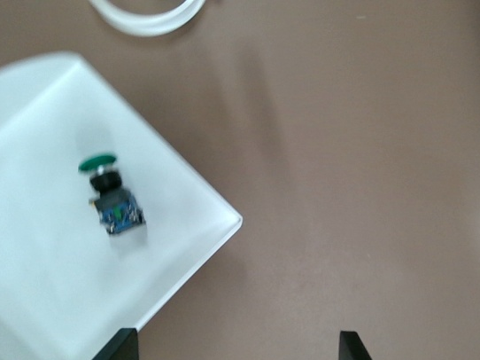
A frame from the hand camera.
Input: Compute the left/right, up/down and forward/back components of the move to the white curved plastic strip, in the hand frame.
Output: left 143 millimeters, up 271 millimeters, forward 316 millimeters
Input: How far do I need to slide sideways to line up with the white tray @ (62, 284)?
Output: left 199 millimeters
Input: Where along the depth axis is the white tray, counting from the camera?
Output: roughly 356 millimeters
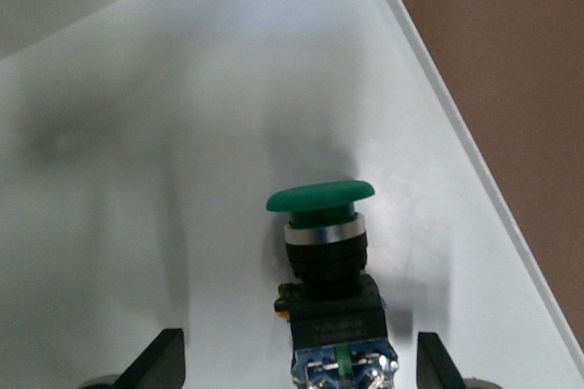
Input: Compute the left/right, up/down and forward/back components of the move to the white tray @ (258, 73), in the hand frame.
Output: left 19 millimeters, up 111 millimeters, forward 14 millimeters
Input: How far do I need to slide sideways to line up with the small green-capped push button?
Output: right 7 millimeters
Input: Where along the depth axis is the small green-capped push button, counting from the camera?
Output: roughly 136 millimeters
